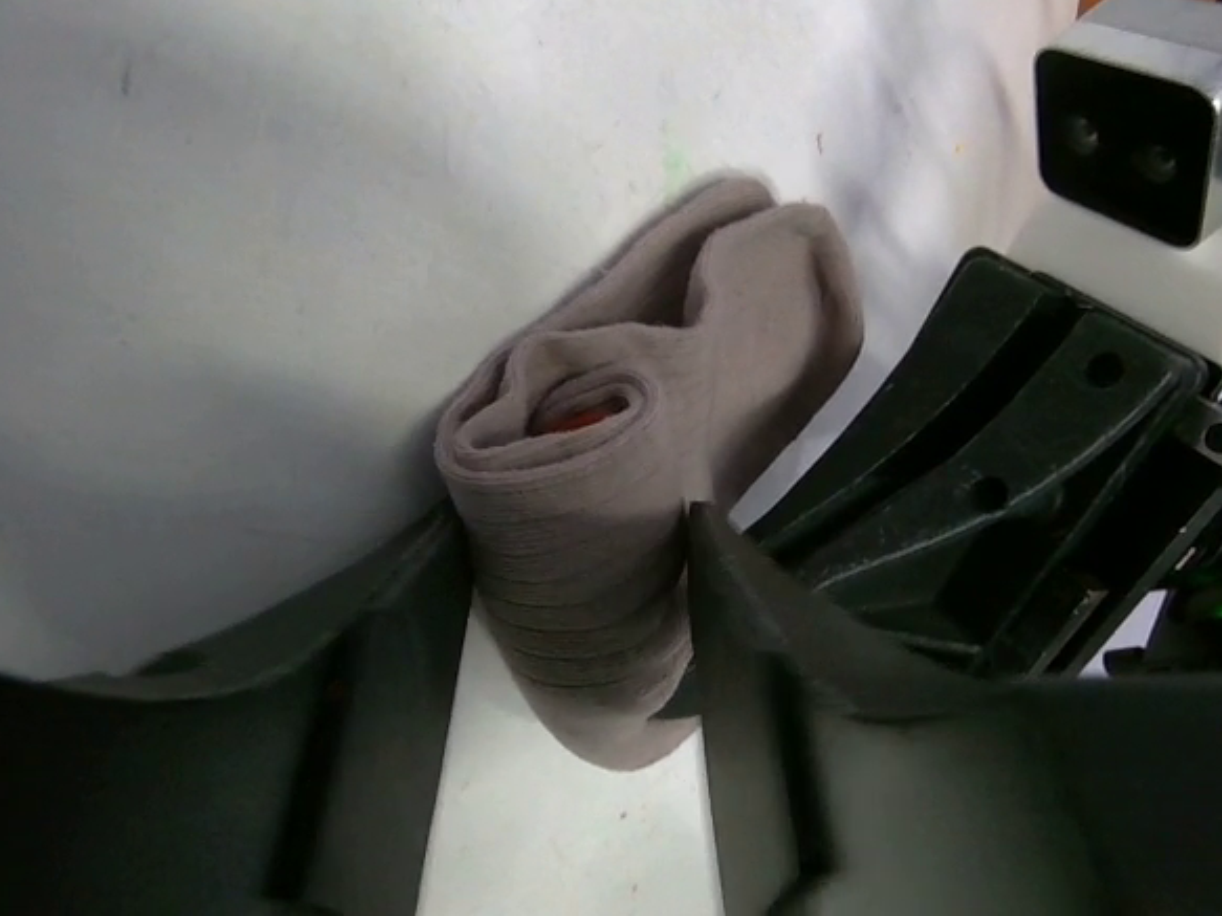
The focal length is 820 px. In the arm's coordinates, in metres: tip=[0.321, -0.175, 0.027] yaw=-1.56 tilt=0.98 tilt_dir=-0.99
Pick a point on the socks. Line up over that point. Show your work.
Socks: at (596, 541)
Spot straight below the gripper: (576, 515)
Gap right in the image: about -0.008 m, ignoring height (the point only appears right of the landing spot because of the viewpoint)
Gap up in the image: about 0.002 m
Image right, in the arm's axes = (cos(yaw), sin(yaw)) = (cos(-1.56), sin(-1.56)) = (0.011, -1.000)
Image up, in the arm's axes = (-sin(yaw), cos(yaw)) = (1.000, 0.011)
Move = gap right * image right + gap up * image up = -0.008 * (0.011, -1.000) + 0.002 * (1.000, 0.011) = (0.002, 0.008) m
New position = tip + move = (0.321, -0.175) + (0.002, 0.008) = (0.323, -0.167) m
Distance to move = sqrt(0.002^2 + 0.008^2) = 0.008 m
Lined up already (within 0.02 m)? 0.008 < 0.02, so yes
